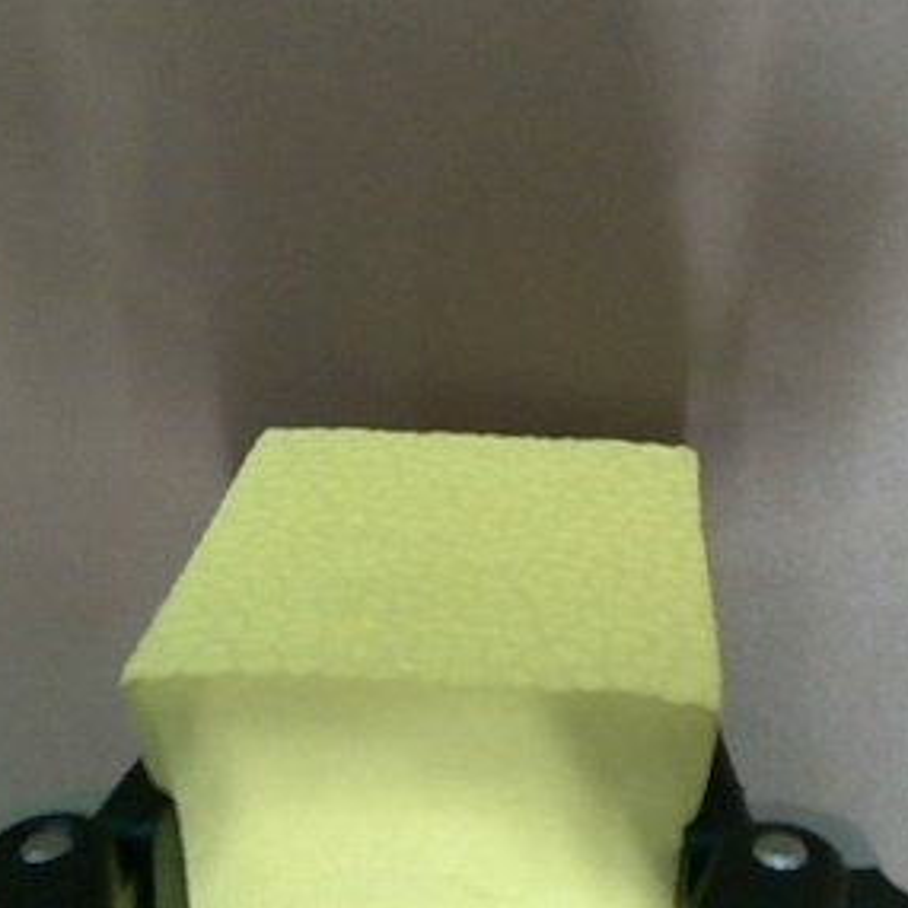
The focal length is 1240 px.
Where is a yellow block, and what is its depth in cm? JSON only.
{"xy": [425, 673], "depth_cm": 11.7}
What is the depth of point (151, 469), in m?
0.197
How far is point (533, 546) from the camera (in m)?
0.137
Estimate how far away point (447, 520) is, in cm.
14.0
